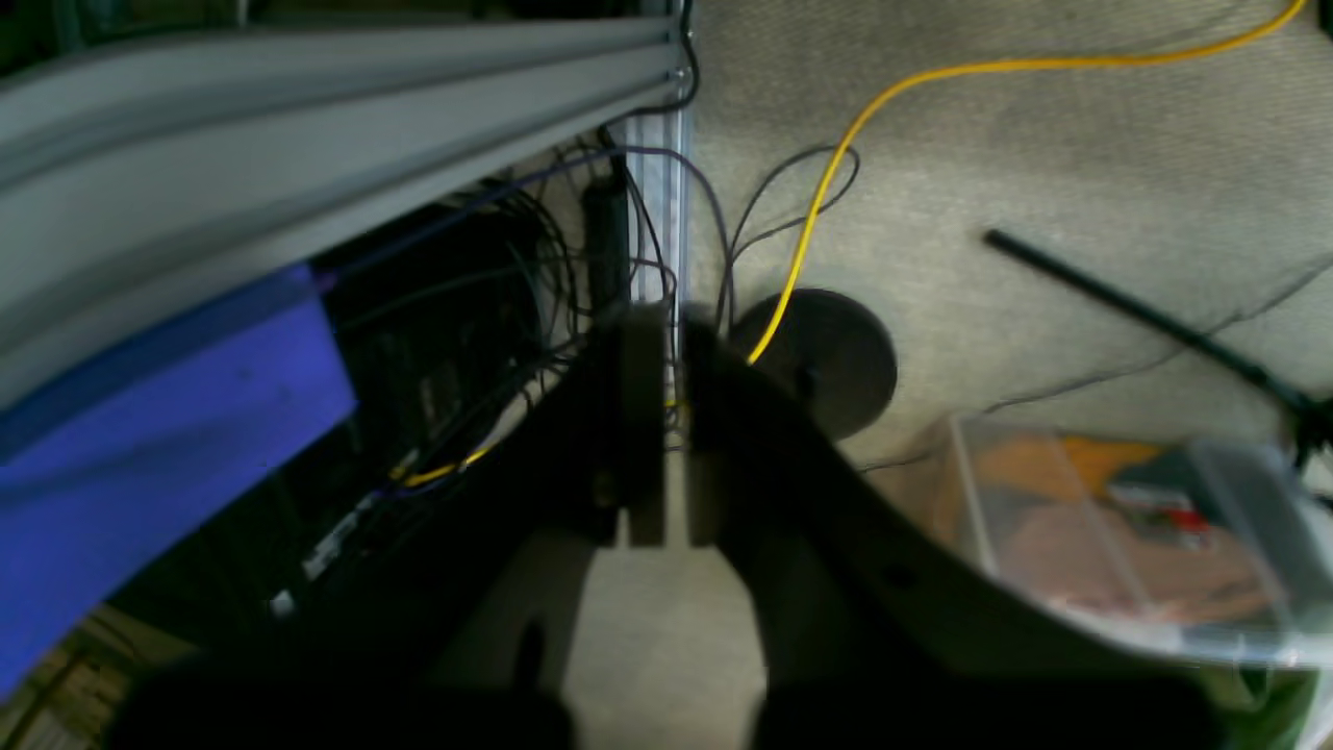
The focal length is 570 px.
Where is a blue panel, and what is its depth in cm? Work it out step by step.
Location: (156, 436)
Edges: (65, 374), (193, 530)
Apparent size = sqrt((193 - 65)**2 + (530 - 374)**2) = 202 px
Real size ~ 4.5 cm
Depth = focal length * real size / apparent size = 570 * 4.5 / 202 = 12.7 cm
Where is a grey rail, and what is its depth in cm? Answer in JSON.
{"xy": [312, 125], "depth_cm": 17.8}
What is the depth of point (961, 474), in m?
0.650
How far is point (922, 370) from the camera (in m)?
0.694
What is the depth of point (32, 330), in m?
0.119
